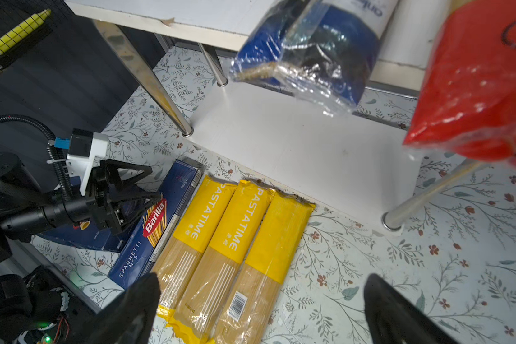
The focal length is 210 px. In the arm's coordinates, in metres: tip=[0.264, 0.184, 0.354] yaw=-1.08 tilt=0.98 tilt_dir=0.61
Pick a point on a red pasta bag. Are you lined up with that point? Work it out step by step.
Red pasta bag: at (492, 112)
Where the gripper would land if lowered straight down: (290, 287)
Error right in the picture ≈ 0.093 m
Error up in the picture ≈ 0.051 m
Picture right, in the arm's axes = (cos(yaw), sin(yaw)) = (cos(-1.08), sin(-1.08)) = (0.471, -0.882)
Picture up, in the arm's axes = (-sin(yaw), cos(yaw)) = (0.882, 0.471)
Move = error right × picture right + error up × picture up = 0.093 × (0.471, -0.882) + 0.051 × (0.882, 0.471) = (0.089, -0.058) m
Goal = tip + move = (0.264, 0.184) + (0.089, -0.058) = (0.353, 0.126) m
Distance to move = √(0.089² + (-0.058)²) = 0.106 m
Lined up (within 0.02 m)? 0.106 ≥ 0.02, so no
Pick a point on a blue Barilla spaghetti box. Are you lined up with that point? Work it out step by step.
Blue Barilla spaghetti box: at (152, 232)
Where the gripper would land if lowered straight down: (290, 287)
Error right in the picture ≈ -0.283 m
Error up in the picture ≈ 0.099 m
Picture right, in the arm's axes = (cos(yaw), sin(yaw)) = (cos(-1.08), sin(-1.08)) = (0.471, -0.882)
Picture up, in the arm's axes = (-sin(yaw), cos(yaw)) = (0.882, 0.471)
Move = error right × picture right + error up × picture up = -0.283 × (0.471, -0.882) + 0.099 × (0.882, 0.471) = (-0.046, 0.296) m
Goal = tip + move = (0.264, 0.184) + (-0.046, 0.296) = (0.218, 0.480) m
Distance to move = √((-0.046)² + 0.296²) = 0.300 m
Lined up (within 0.02 m)? 0.300 ≥ 0.02, so no
